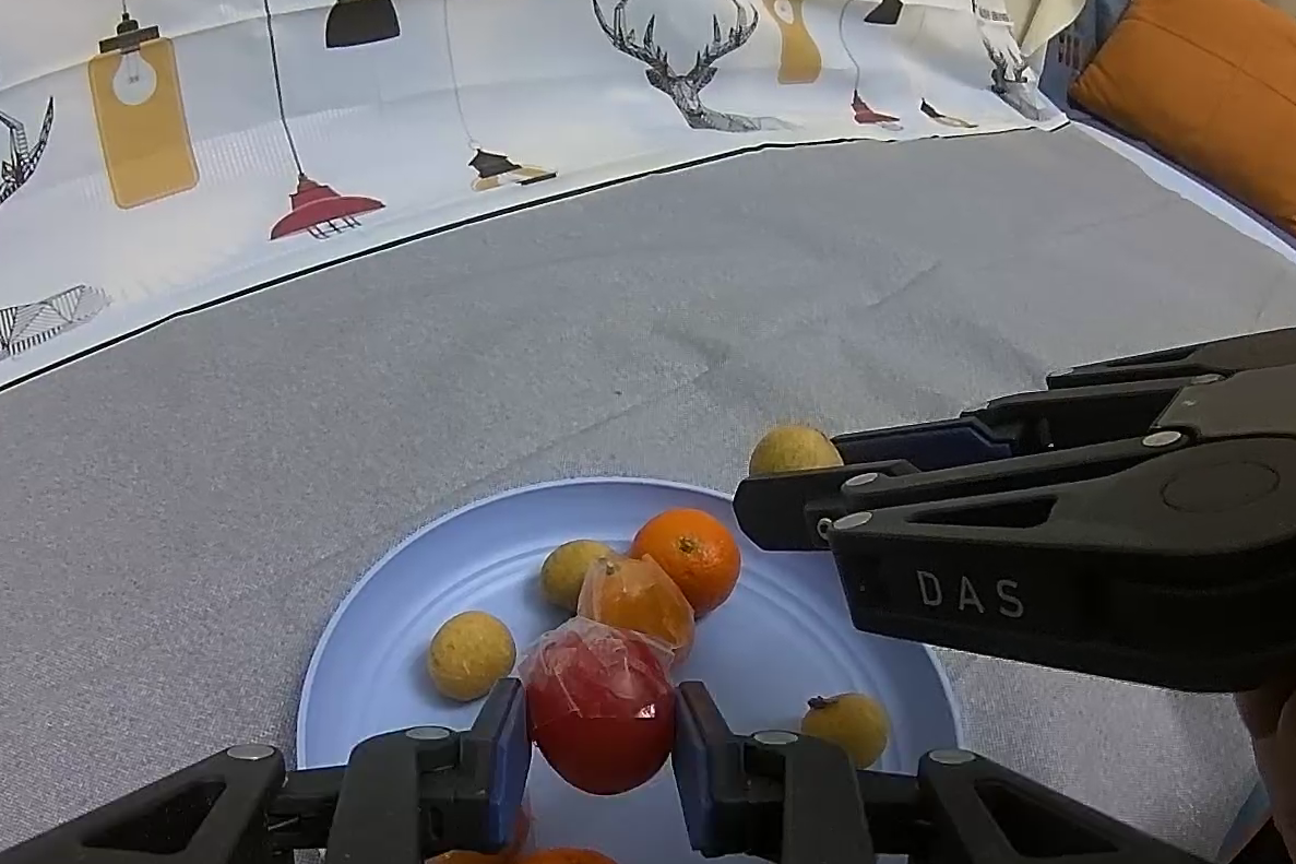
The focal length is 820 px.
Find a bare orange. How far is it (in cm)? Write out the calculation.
Position in the image: (686, 556)
Endpoints: (652, 517), (731, 592)
Apparent span = √((731 - 652)² + (592 - 517)²) = 109 px
Actual span ≈ 3.7 cm
Distance = focal length × actual span / apparent span = 820 × 3.7 / 109 = 27.8 cm
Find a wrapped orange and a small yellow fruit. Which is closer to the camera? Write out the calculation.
Wrapped orange: pixel (633, 600), depth ≈ 24.6 cm
Small yellow fruit: pixel (577, 569), depth ≈ 27.1 cm
Comparison: 24.6 < 27.1
Closer: wrapped orange
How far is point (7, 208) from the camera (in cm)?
38.6
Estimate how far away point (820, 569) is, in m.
0.286
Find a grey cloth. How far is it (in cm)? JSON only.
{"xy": [83, 540], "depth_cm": 28.3}
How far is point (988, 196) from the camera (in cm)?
65.8
